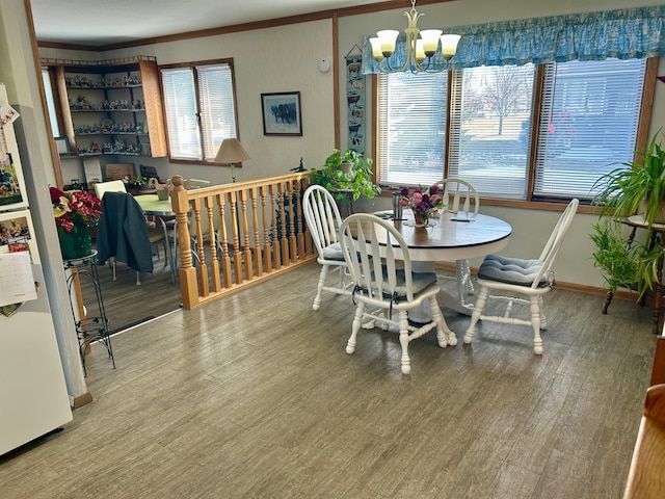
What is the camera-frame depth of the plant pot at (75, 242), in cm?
257.2
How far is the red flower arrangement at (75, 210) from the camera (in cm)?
249.2
